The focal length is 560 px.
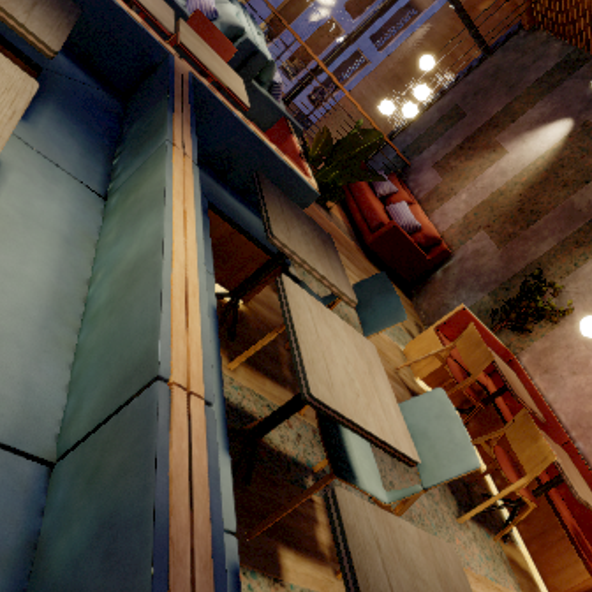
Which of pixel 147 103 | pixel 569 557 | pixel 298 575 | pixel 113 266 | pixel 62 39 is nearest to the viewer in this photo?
pixel 113 266

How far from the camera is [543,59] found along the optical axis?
8.78 metres

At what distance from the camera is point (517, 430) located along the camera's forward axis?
432 cm

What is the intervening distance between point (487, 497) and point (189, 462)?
4.66m

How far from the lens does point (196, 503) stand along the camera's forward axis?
1058 mm

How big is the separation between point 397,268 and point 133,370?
22.7 ft

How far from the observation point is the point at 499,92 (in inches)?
359

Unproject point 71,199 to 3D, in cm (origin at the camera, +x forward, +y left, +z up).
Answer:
(204, 81, 35)

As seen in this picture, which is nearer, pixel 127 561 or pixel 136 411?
pixel 127 561

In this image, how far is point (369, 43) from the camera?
2585 centimetres

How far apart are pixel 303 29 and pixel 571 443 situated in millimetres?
23949

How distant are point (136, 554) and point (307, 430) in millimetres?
2421

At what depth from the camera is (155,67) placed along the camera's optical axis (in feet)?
9.83

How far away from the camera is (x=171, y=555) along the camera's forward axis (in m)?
0.94

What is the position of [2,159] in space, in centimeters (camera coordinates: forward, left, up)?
(187, 97, 46)

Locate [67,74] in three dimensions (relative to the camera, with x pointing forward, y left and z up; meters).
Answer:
(2.69, 1.10, 1.08)

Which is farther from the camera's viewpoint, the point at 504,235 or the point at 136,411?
the point at 504,235

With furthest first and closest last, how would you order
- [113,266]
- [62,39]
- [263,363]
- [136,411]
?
[263,363], [62,39], [113,266], [136,411]

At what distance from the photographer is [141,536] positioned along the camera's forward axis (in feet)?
3.13

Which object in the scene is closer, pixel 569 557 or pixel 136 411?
pixel 136 411

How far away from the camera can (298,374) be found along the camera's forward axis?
1873 millimetres

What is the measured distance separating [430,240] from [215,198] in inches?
210

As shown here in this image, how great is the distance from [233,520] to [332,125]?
38.8 feet
